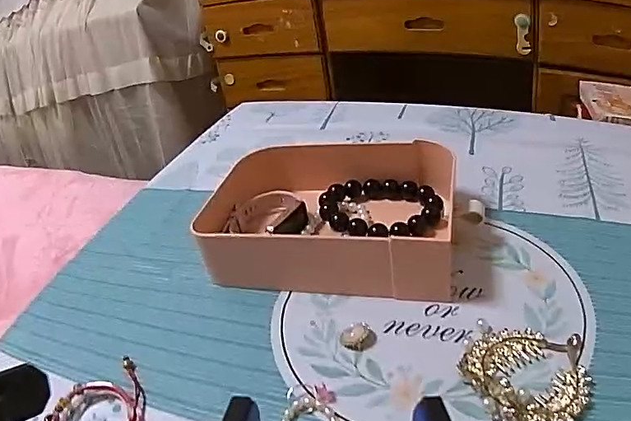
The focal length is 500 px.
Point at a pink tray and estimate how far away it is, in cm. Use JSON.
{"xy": [331, 264], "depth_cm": 31.8}
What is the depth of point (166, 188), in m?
0.487
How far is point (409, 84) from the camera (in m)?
1.244
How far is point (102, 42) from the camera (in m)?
1.224
